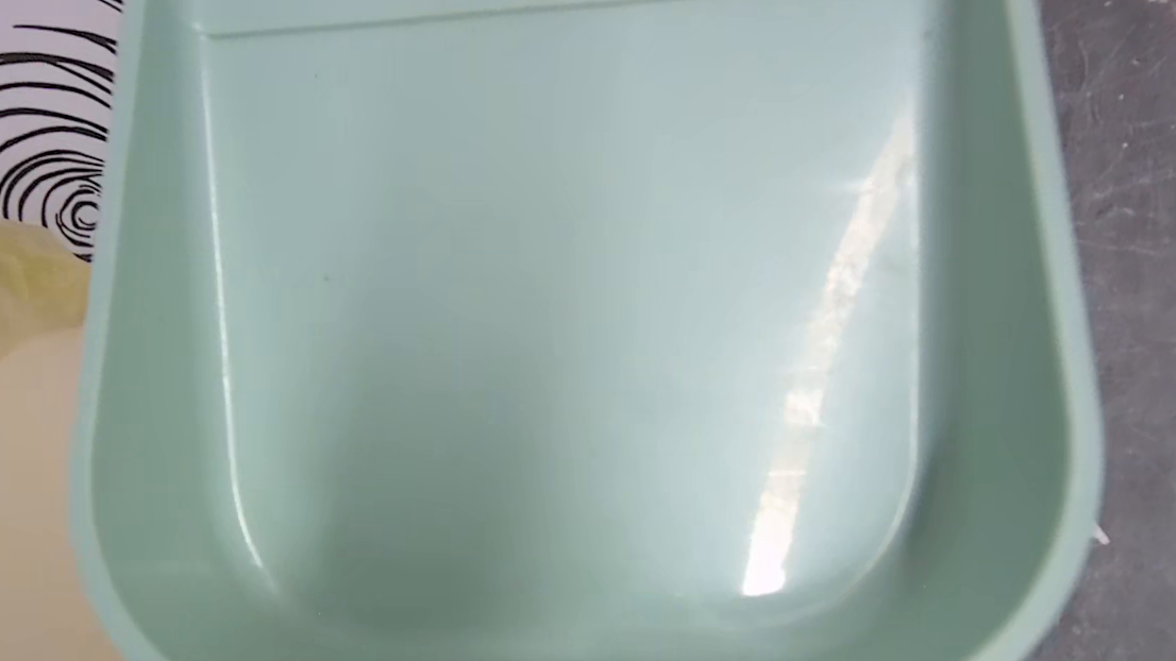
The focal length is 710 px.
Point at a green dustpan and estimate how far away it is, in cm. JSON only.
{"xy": [591, 418], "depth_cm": 12.3}
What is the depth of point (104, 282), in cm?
11.0
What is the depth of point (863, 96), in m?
0.121
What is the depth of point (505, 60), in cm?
12.8
